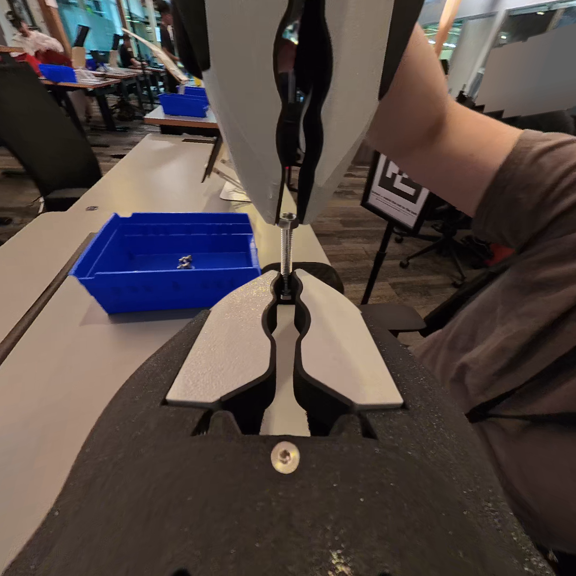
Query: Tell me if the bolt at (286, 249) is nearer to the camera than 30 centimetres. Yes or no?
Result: Yes
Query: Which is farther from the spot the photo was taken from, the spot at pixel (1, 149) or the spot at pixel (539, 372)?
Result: spot at pixel (1, 149)
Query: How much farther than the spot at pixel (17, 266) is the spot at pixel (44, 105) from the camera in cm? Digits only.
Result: 59.6
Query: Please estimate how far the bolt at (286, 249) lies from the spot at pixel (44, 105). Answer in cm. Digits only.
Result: 168.7
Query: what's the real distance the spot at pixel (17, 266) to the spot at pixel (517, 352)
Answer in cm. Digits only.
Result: 88.7
